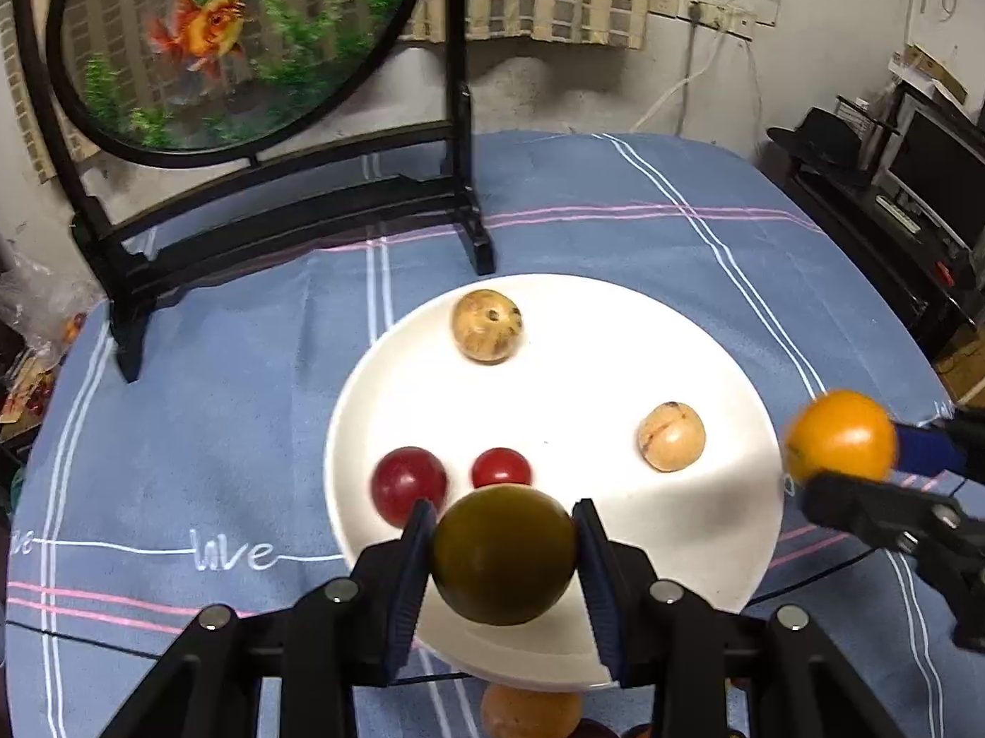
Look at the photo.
<question>A robot reported the speckled tan fruit @ (487,324) as the less distant object compared with the dark olive-green round fruit @ (504,555). Was that report accurate?</question>
<answer>no</answer>
<question>Which has fewer pixel columns between it and the image's left edge: the pale tan fruit @ (671,437) or the larger red fruit @ (408,482)?</question>
<answer>the larger red fruit</answer>
<question>If the camera pans left, will the pale tan fruit @ (671,437) drift toward the middle of the frame?</question>
<answer>no</answer>
<question>Sorting the image centre and the white plate @ (735,388) by x ascending, which comes first, the centre or the object?</question>
<answer>the centre</answer>
<question>For the dark olive-green round fruit @ (504,555) and the small red fruit @ (500,467) to be equally far from the camera by moving only the small red fruit @ (500,467), should the small red fruit @ (500,467) go toward the camera or away from the camera?</question>
<answer>toward the camera</answer>
